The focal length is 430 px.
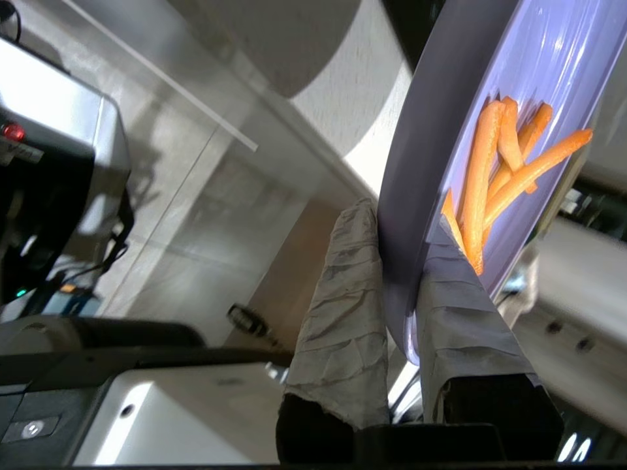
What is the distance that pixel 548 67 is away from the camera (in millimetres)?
177

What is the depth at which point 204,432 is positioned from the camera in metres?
0.315

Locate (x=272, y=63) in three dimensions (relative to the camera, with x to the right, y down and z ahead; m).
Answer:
(-0.024, -0.101, 0.257)

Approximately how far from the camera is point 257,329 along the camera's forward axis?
60.3 cm

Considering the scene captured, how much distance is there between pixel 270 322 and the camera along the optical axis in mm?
603

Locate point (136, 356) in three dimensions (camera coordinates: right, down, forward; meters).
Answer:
(-0.151, 0.105, 0.384)

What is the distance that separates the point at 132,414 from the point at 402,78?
1.121 feet

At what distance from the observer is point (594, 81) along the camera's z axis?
0.634ft

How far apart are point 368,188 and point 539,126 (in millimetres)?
219

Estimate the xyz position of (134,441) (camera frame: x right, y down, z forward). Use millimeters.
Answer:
(-130, 151, 323)

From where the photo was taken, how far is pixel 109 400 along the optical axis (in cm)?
32.3

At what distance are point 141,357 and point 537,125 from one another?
0.353m

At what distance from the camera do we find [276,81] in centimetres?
26.6

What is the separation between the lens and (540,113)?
0.190 meters

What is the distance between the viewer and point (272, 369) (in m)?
0.481
